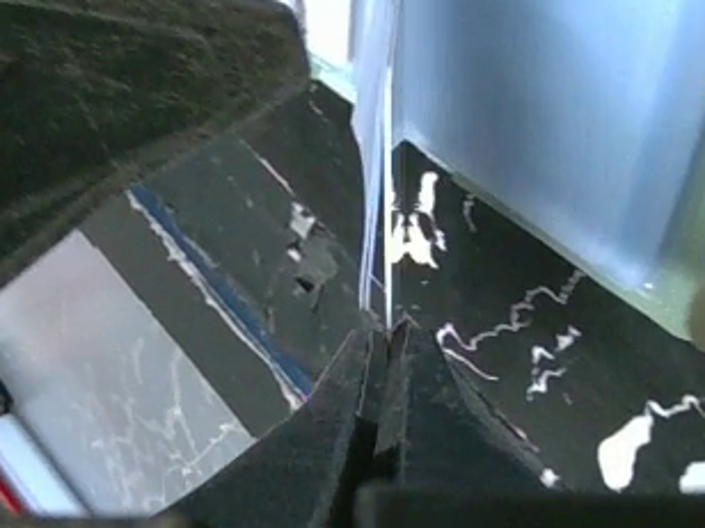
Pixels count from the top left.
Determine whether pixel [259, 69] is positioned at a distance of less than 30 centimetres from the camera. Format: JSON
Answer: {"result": true}
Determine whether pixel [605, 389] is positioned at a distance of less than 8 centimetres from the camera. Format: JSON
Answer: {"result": false}
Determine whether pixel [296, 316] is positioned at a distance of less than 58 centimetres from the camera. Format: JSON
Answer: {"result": true}
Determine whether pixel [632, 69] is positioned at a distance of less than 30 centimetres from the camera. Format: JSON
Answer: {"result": true}
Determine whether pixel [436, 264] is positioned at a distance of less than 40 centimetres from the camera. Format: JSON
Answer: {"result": true}
